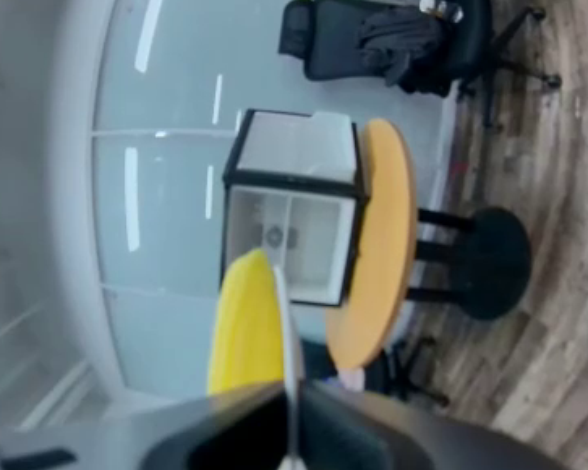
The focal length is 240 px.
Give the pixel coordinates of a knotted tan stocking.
I don't see a knotted tan stocking.
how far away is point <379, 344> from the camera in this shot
21.9 inches.
